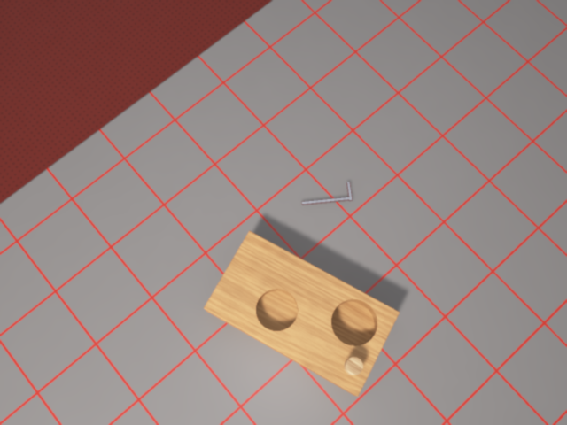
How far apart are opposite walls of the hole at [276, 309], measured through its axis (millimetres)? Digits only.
31

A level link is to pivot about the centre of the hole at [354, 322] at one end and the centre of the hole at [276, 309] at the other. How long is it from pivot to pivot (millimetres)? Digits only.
58

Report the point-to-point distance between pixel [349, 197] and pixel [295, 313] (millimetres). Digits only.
106

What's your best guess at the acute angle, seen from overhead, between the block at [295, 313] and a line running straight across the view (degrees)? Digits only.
29

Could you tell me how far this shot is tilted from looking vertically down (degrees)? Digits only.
16

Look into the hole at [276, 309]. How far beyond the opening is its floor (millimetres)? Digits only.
11

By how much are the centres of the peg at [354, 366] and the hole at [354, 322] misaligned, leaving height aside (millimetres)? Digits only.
31

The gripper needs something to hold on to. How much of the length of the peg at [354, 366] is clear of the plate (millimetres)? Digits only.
11

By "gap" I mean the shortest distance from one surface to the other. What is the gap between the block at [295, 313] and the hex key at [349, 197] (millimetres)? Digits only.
44

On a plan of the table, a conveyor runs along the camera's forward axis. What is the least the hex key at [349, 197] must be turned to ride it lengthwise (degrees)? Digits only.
84

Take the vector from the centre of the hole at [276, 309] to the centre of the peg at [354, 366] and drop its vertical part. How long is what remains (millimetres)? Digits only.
68

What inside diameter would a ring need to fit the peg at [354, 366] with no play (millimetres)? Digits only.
12

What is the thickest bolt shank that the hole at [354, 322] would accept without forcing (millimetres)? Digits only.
34

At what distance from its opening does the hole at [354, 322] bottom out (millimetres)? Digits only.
15

